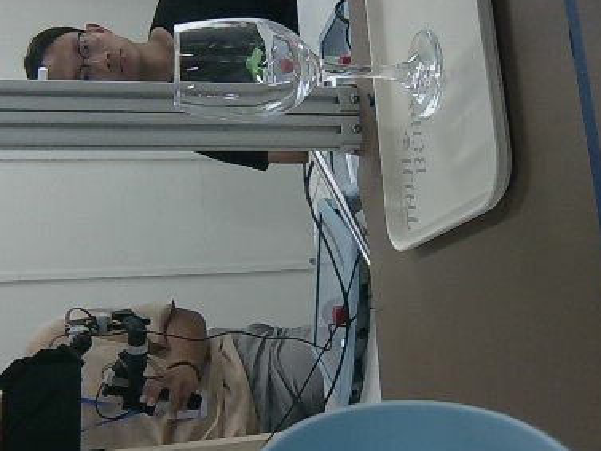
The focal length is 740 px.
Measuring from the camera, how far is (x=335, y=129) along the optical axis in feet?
2.469

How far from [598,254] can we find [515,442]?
21.2cm

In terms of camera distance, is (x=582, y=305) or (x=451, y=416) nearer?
(x=451, y=416)

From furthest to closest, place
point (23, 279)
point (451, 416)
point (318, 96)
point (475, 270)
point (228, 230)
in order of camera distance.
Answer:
point (228, 230) > point (23, 279) > point (318, 96) > point (475, 270) > point (451, 416)

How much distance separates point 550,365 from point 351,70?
0.273 metres

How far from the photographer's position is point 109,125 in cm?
70.5

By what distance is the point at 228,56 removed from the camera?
53.1cm

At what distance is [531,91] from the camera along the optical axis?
1.412ft

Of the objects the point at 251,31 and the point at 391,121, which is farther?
the point at 391,121

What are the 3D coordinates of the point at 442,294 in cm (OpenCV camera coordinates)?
(11.0, 5.3, 57.3)

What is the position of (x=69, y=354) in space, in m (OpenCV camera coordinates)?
(-0.382, 0.214, 1.271)

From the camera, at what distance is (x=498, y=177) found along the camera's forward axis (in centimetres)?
44.8

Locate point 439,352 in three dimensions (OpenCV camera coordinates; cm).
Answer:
(11.0, 10.1, 58.4)

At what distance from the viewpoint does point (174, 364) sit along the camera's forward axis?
1.674 meters

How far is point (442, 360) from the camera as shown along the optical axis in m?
0.577

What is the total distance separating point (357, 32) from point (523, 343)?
0.426 m

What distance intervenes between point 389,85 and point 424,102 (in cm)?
9.1

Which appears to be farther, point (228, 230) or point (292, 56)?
point (228, 230)

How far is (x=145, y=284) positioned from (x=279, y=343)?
1.036 meters

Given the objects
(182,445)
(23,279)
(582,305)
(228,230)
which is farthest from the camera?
(228,230)

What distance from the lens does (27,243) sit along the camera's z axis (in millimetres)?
2540

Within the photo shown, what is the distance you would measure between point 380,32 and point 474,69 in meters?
0.204

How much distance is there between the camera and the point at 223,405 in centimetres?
164.0
